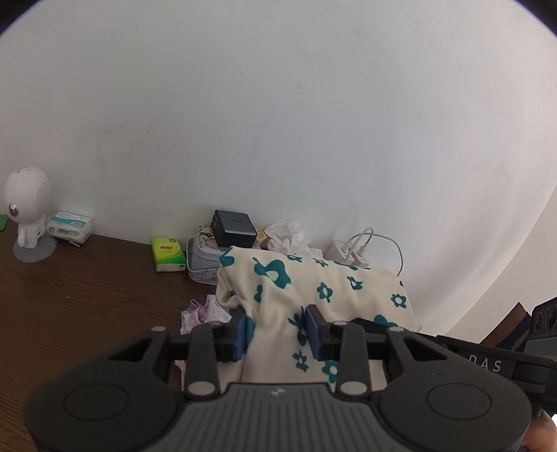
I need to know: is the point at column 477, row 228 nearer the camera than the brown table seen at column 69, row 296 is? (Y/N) N.
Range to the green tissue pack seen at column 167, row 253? 38 centimeters.
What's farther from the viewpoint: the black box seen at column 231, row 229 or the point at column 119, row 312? The black box seen at column 231, row 229.
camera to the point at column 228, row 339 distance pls 10 centimeters.
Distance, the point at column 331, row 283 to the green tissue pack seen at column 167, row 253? 31 centimeters.
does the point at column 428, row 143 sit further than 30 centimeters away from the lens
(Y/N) Y.
